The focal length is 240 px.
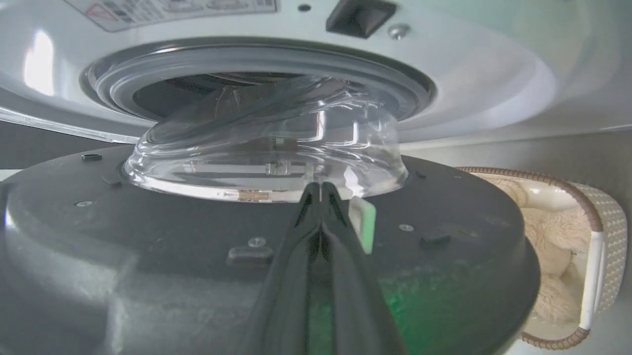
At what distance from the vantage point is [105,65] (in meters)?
0.14

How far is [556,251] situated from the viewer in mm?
349

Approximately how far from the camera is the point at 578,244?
1.074 feet

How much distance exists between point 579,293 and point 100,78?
59.8 centimetres

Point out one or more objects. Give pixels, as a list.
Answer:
- white washing machine (469,74)
- clear glass bowl (266,147)
- grey gasket (256,54)

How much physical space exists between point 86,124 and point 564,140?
63.1 cm

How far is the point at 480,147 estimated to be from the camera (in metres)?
0.43

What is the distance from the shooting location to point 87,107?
23.9 cm

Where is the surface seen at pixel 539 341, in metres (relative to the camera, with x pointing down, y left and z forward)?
(0.223, -0.299, 0.301)

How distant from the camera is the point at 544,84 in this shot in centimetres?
15.0

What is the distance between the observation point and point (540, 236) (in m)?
0.35

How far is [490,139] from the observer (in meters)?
0.40

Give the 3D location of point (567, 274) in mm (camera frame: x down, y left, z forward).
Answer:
(150, -378, 341)

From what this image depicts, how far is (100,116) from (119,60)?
7.86 inches
